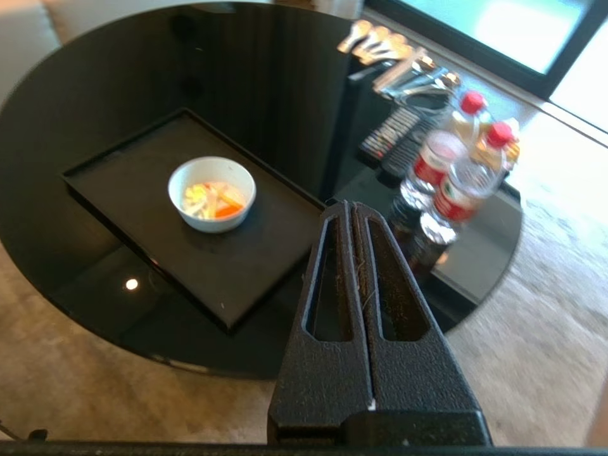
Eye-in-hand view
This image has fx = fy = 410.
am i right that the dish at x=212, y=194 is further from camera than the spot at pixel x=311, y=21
nope

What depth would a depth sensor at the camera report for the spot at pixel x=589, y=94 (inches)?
70.2 inches

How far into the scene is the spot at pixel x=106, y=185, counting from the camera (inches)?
24.2 inches

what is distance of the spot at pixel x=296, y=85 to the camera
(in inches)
33.8 inches

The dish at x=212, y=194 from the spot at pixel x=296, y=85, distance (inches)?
14.2 inches

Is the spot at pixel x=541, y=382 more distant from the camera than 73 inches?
nope

